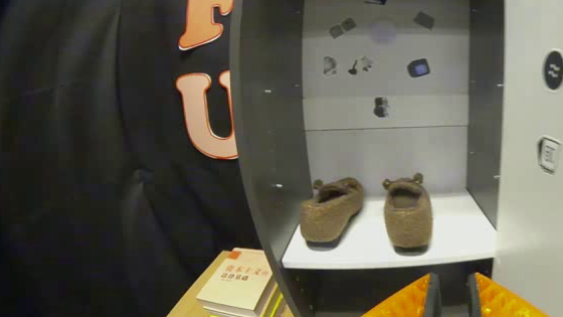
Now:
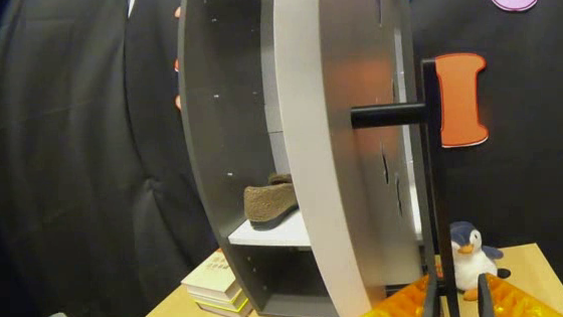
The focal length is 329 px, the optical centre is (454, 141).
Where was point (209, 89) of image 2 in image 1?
[263, 82]
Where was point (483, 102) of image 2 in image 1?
hidden
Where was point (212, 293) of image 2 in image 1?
[238, 311]
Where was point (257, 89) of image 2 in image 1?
[298, 80]
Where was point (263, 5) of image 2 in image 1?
out of view
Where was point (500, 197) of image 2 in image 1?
hidden
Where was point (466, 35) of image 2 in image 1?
hidden
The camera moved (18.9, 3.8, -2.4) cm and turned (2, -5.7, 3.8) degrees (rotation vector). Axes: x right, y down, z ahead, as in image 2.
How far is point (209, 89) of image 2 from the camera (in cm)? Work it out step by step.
Same point in image 1: (263, 82)
Lens distortion: too large to triangulate
Depth ≈ 45.2 cm
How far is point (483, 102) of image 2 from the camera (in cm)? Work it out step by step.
Same point in image 1: hidden, so can't triangulate
Depth ≈ 97.4 cm
